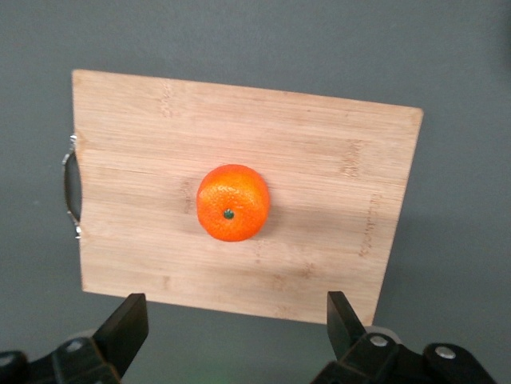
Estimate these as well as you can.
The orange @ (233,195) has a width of 6.5 cm.
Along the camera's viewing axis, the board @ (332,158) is 29.7 cm out.
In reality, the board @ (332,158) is 32.5 cm wide.
